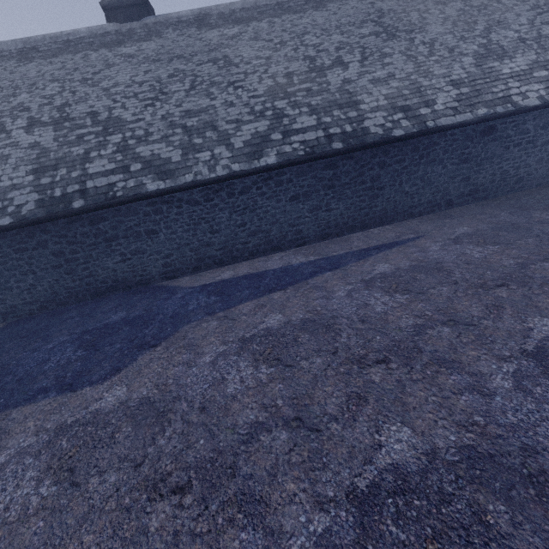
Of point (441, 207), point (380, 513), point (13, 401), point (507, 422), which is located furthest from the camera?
point (441, 207)

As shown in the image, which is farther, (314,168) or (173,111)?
(173,111)

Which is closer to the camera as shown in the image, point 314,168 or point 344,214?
point 314,168

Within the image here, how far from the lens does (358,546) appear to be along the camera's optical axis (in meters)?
2.57

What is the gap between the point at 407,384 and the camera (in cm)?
400

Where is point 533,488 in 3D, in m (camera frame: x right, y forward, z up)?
(2.54, 2.70, -2.10)

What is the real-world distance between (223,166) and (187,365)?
5892mm

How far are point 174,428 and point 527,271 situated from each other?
24.6 ft

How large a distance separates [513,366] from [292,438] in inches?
130

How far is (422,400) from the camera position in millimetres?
3742

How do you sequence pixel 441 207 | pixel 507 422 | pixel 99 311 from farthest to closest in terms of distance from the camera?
pixel 441 207
pixel 99 311
pixel 507 422

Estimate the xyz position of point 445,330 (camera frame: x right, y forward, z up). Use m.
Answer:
(3.00, 4.80, -0.98)

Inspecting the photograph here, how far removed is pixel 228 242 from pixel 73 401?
229 inches

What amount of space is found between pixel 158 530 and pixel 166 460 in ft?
2.55

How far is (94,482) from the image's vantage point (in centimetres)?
361

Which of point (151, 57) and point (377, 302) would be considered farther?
point (151, 57)

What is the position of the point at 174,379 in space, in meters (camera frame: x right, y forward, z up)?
(-1.83, 5.04, -1.93)

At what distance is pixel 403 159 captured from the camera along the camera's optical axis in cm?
920

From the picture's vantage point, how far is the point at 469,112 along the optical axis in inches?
355

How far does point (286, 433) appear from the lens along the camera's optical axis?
145 inches

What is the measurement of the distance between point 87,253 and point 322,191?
7.72 meters

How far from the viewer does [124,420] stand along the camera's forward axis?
174 inches

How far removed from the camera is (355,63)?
1011 cm
